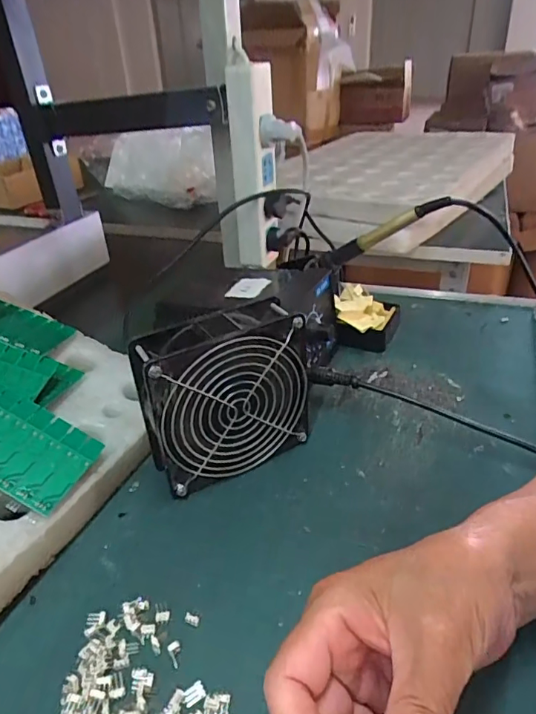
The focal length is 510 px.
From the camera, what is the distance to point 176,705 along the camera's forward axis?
25.2 centimetres

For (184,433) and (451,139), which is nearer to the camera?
(184,433)

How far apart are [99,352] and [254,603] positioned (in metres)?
0.268

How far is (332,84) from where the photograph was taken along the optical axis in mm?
2130

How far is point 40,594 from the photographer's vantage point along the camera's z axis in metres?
0.311

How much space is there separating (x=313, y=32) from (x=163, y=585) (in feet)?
7.194

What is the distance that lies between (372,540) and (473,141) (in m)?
1.007

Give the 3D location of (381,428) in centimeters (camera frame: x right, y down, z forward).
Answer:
(9.5, 6.0, 42.4)

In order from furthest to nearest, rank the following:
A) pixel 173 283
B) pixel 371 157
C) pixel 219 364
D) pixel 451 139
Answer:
pixel 451 139, pixel 371 157, pixel 173 283, pixel 219 364

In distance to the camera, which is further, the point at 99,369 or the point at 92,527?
the point at 99,369

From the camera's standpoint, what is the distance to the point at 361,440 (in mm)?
412

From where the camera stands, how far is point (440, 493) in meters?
0.365

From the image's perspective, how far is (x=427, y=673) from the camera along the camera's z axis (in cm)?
18.5

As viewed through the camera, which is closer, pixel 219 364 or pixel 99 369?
pixel 219 364

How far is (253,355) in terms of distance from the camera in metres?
0.343

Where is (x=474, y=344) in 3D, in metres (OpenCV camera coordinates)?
(0.218, -0.013, 0.532)

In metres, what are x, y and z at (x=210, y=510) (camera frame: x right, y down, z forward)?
(-0.041, 0.109, 0.360)

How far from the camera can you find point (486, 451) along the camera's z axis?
397mm

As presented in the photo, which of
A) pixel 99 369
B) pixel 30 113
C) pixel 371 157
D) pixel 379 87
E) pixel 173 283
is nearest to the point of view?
pixel 99 369

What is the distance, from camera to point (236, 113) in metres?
0.544

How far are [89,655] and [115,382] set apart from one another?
21.8cm

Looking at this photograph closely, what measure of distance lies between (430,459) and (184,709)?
24.2cm

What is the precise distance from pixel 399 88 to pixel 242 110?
6.685 ft
